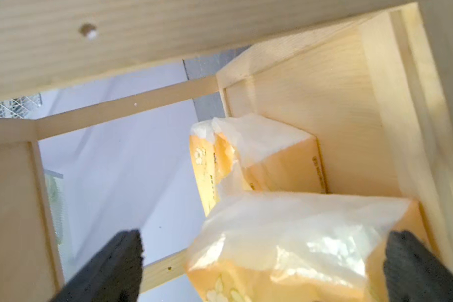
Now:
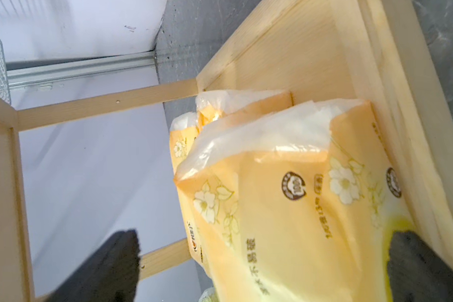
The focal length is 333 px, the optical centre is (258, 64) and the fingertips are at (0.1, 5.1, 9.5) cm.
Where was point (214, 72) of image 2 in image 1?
[233, 76]
